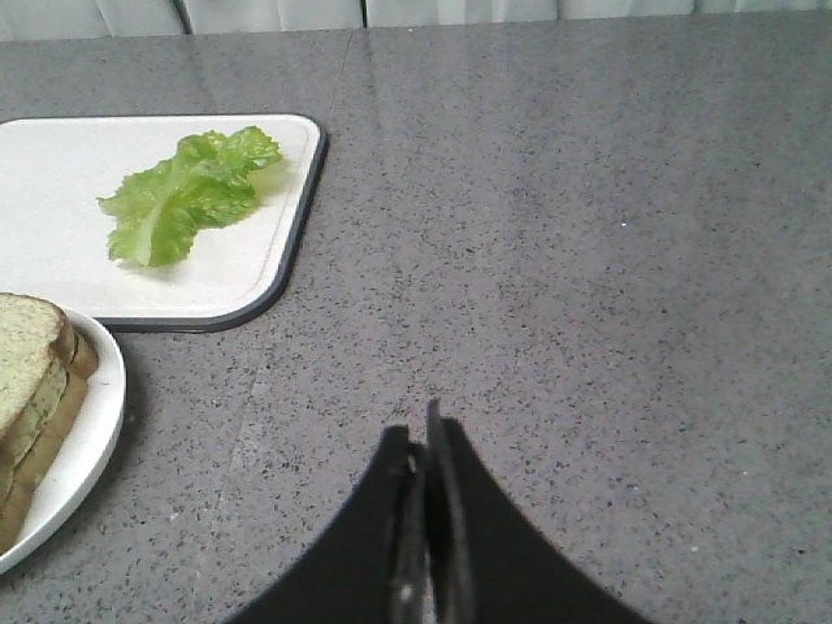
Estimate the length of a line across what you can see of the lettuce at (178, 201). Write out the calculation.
True size: about 13.8 cm
Edge pixels: (109, 248), (271, 139)
Apparent size = sqrt((271 - 109)^2 + (248 - 139)^2) = 195 px
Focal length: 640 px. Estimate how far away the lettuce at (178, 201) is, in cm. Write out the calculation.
Distance = focal length * true size / apparent size = 640 * 13.8 / 195 = 45.3 cm
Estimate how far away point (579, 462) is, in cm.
31.3
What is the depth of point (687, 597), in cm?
26.8
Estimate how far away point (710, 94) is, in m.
0.542
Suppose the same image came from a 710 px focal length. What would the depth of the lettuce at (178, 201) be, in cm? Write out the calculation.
Distance = focal length * true size / apparent size = 710 * 13.8 / 195 = 50.2 cm
